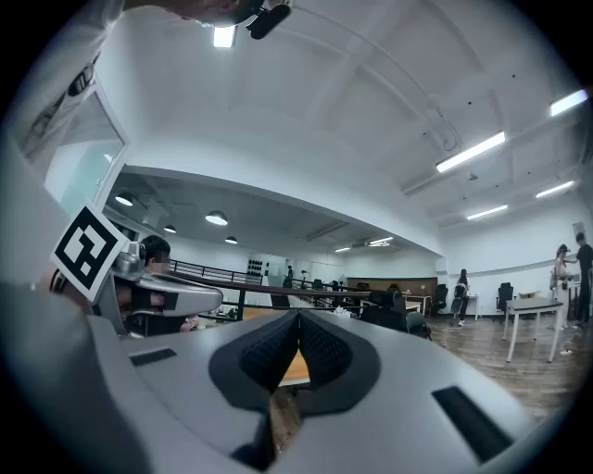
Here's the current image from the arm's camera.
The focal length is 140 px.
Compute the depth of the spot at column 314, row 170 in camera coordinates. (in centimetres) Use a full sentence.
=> The z-distance from the camera to the spot at column 314, row 170 is 204 cm.
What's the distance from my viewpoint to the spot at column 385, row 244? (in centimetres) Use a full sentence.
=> The camera is separated from the spot at column 385, row 244 by 490 cm.
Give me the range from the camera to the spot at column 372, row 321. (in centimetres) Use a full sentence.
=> Relative to the camera, the spot at column 372, row 321 sits at a depth of 119 cm.
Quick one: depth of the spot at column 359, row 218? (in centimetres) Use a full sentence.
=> The distance from the camera to the spot at column 359, row 218 is 215 cm.
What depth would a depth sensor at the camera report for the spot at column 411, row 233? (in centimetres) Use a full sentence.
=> The spot at column 411, row 233 is at a depth of 274 cm.
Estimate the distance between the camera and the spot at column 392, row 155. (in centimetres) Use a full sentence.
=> The estimated depth of the spot at column 392, row 155 from the camera is 227 cm.
